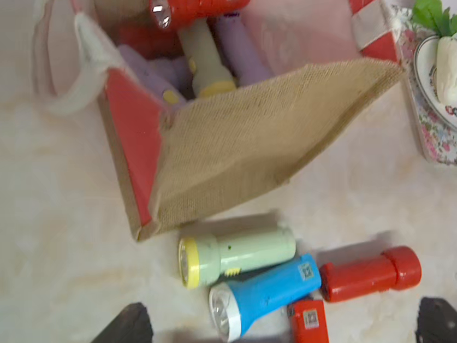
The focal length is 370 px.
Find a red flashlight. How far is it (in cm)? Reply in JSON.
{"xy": [201, 0], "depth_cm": 39.6}
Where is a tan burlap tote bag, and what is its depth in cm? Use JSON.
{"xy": [263, 140], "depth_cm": 28.3}
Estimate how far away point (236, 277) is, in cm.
38.5
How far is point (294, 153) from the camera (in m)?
0.365
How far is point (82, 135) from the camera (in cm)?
39.2
